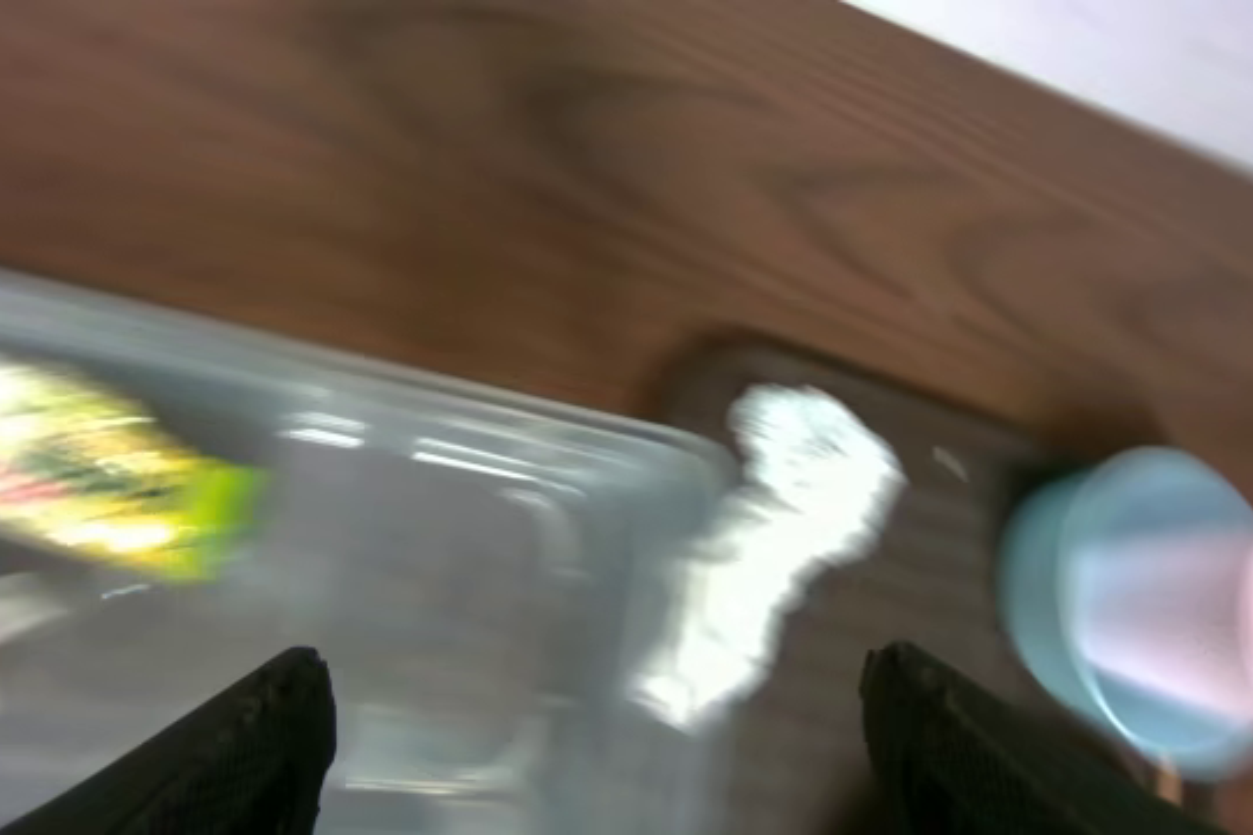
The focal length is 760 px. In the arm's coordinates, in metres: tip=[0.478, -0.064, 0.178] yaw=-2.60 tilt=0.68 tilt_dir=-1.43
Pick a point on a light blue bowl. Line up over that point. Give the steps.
Light blue bowl: at (1152, 495)
Where the gripper would land: (434, 590)
Error right in the image ≈ 0.292 m
Error up in the image ≈ 0.039 m
Image right, in the arm's axes = (cos(yaw), sin(yaw)) = (cos(-2.60), sin(-2.60)) = (-0.857, -0.516)
Image up, in the arm's axes = (-sin(yaw), cos(yaw)) = (0.516, -0.857)
Move = error right × image right + error up × image up = 0.292 × (-0.857, -0.516) + 0.039 × (0.516, -0.857) = (-0.230, -0.184) m
New position = tip + move = (0.478, -0.064) + (-0.230, -0.184) = (0.248, -0.248) m
Distance to move = √((-0.230)² + (-0.184)²) = 0.295 m
Already lined up (within 0.02 m)? 0.295 ≥ 0.02, so no
